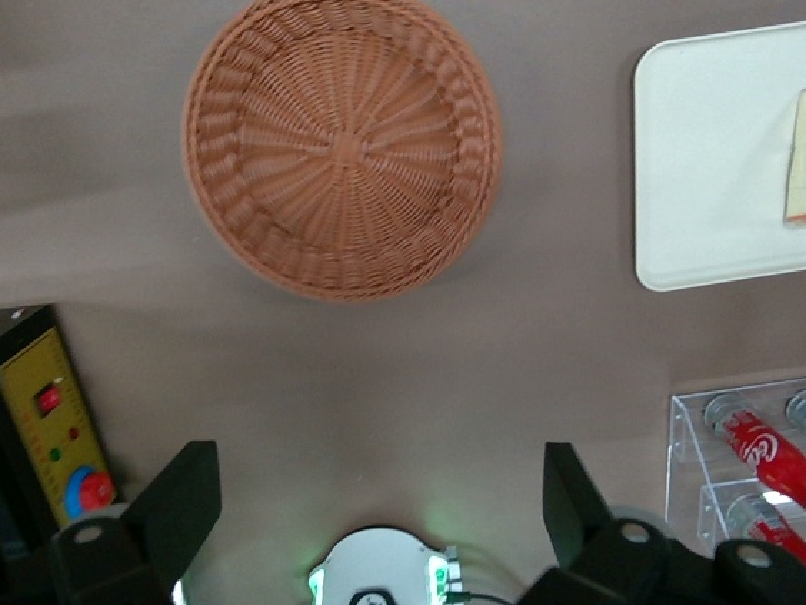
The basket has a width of 0.286 m.
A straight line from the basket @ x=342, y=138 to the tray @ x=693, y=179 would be 0.375 m long.
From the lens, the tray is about 0.594 m away.
